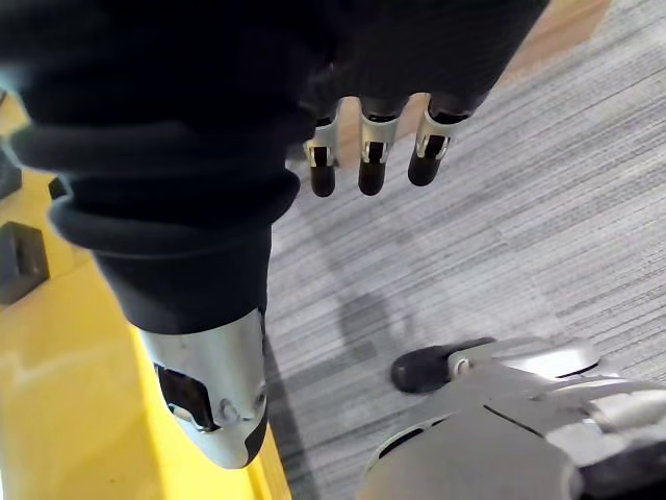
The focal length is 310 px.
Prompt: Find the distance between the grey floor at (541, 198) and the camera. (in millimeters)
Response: 565 mm

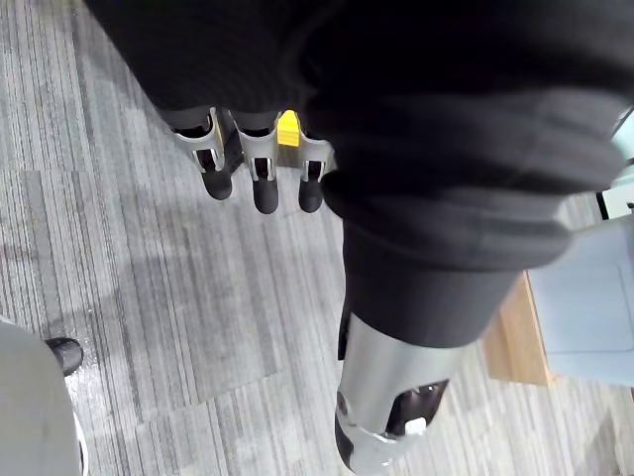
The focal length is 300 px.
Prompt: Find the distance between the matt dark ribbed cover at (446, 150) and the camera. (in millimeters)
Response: 52 mm

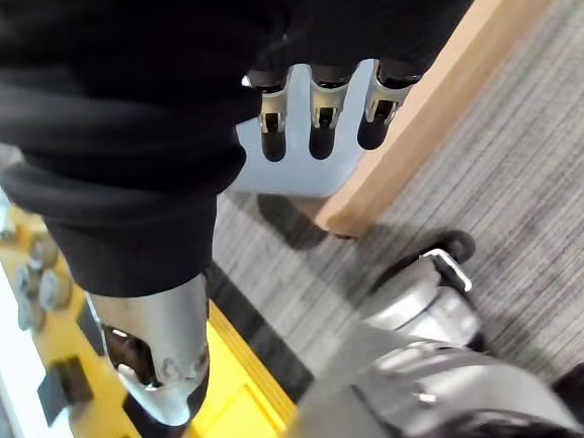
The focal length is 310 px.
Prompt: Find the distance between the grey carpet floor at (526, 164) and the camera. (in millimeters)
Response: 529 mm

